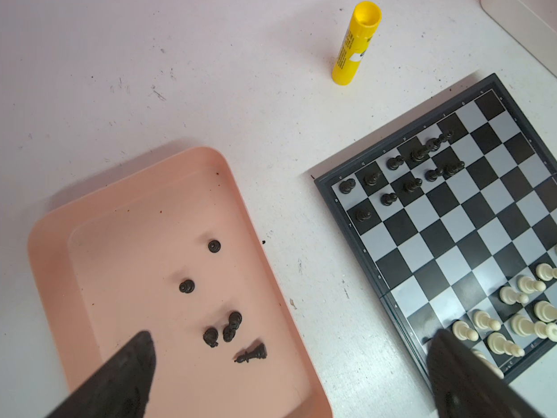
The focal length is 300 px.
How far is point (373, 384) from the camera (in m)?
0.29
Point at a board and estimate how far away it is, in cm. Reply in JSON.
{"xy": [464, 234], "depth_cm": 30.9}
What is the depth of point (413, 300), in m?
0.29
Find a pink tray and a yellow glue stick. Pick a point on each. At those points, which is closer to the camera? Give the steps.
Pink tray: pixel (119, 245), depth ≈ 30.2 cm
Yellow glue stick: pixel (365, 18), depth ≈ 27.5 cm
Depths: 27.5 < 30.2
Answer: yellow glue stick
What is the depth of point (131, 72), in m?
0.34
